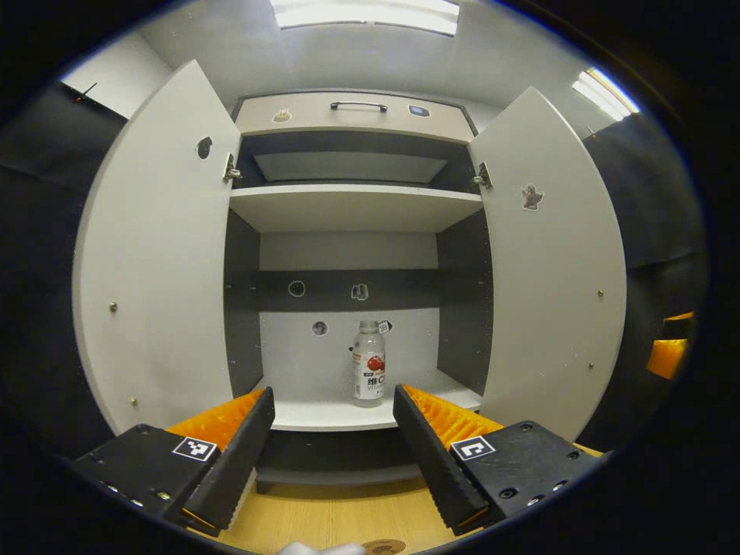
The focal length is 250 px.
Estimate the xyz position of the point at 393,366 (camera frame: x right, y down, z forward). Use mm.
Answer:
(67, 267, 625)

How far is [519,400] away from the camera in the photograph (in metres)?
0.290

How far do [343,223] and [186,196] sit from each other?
1.219 feet

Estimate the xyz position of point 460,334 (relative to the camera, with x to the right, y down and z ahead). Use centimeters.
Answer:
(21.0, 14.4, 53.1)

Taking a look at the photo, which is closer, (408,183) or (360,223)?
(360,223)

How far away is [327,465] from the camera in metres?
0.401

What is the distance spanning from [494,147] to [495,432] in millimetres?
457

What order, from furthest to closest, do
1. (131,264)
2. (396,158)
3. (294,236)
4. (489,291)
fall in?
(294,236), (396,158), (489,291), (131,264)

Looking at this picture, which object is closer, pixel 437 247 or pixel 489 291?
pixel 489 291

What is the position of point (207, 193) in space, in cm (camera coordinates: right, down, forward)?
(-20.0, -12.4, 24.9)

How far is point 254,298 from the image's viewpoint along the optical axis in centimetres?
52.2

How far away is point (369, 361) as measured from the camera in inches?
16.13

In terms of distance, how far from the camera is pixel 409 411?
0.120m

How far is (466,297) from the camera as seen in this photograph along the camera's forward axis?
1.678ft

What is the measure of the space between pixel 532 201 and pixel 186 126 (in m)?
0.451

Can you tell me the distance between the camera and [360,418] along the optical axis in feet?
1.215

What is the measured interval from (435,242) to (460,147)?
29.9 centimetres

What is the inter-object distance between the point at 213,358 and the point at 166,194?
23.7 centimetres

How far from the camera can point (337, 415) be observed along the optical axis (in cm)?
38.1

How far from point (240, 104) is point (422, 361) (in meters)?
0.836

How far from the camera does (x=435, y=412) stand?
0.111 meters

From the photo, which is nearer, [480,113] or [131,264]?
[131,264]

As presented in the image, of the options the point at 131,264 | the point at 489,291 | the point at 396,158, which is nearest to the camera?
the point at 131,264
